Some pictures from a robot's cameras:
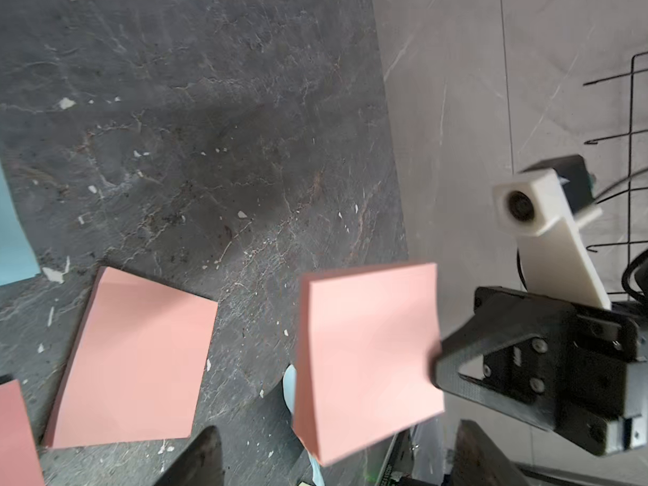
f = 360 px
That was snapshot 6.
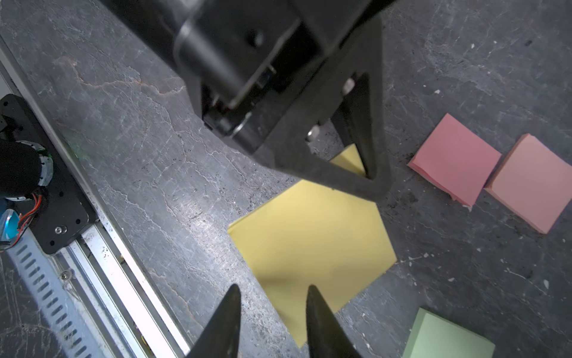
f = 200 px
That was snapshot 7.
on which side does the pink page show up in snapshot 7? right
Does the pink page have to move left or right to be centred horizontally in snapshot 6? right
